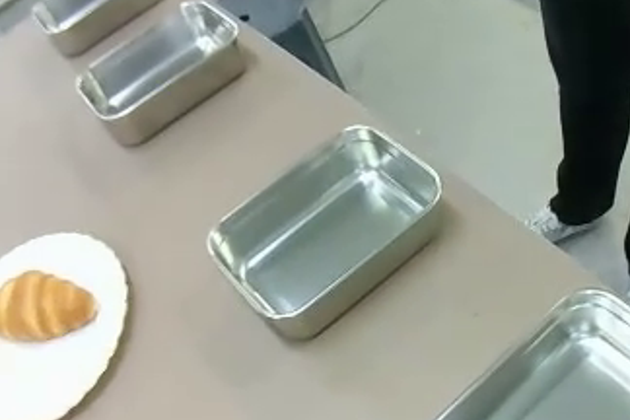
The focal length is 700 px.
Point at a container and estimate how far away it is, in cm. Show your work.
Location: (345, 220)
Edge pixels: (246, 297), (414, 158)
Size in pixels = √((414 - 246)² + (297 - 158)²) = 218 px
Physical size ≈ 18.8 cm
Depth = focal length × physical size / size in pixels = 700 × 18.8 / 218 = 60.4 cm
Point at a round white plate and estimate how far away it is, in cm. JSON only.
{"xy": [12, 387], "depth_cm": 57.6}
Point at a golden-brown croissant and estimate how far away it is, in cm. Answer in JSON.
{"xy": [37, 308], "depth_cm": 59.6}
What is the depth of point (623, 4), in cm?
93.8
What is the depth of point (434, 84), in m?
2.054
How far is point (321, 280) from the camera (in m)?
0.602
